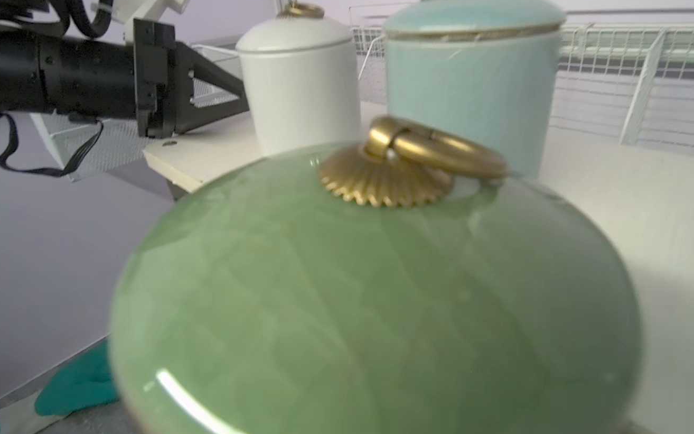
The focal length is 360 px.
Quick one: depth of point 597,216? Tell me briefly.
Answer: Looks like 17.1 cm.
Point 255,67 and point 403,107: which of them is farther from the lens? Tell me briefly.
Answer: I'd go with point 255,67.
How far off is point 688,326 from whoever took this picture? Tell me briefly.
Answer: About 11.5 cm.
